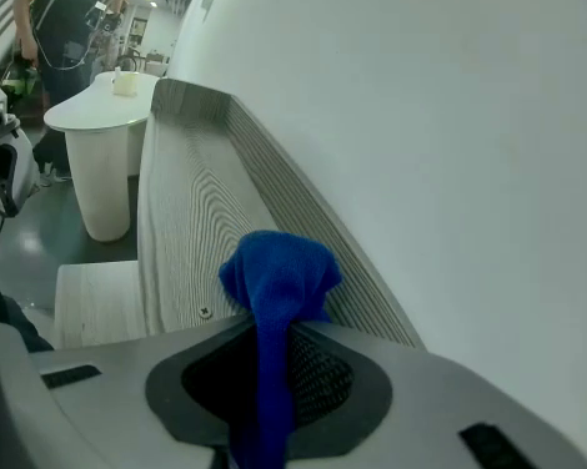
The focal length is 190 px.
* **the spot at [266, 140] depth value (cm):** 19
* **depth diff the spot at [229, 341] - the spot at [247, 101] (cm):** -18
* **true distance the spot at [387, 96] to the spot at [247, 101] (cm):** 22
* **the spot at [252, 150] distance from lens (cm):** 20
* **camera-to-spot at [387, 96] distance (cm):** 11
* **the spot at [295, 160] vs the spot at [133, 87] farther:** spot at [133, 87]
